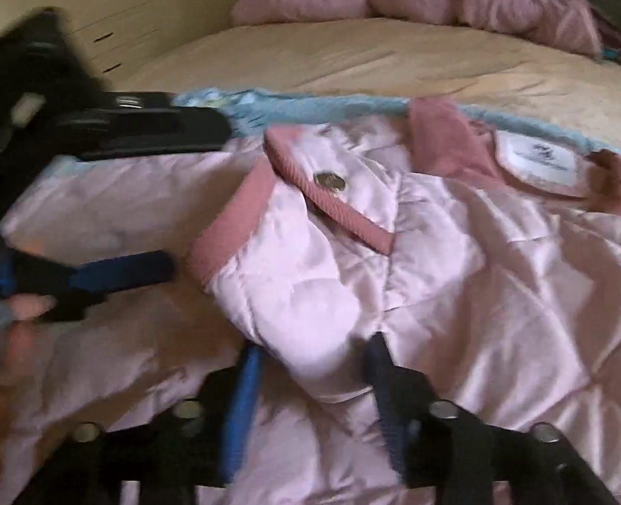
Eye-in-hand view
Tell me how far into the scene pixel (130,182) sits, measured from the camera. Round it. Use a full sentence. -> The depth at pixel (130,182) is 30 cm.
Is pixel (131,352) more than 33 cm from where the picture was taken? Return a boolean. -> False
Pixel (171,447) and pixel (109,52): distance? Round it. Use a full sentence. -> The vector from pixel (171,447) to pixel (109,52) has a length of 221 cm.
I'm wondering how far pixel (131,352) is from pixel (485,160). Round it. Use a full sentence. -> From pixel (485,160) to pixel (131,352) it is 28 cm.
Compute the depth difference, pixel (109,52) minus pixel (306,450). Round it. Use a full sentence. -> Depth-wise, pixel (109,52) exceeds pixel (306,450) by 140 cm.
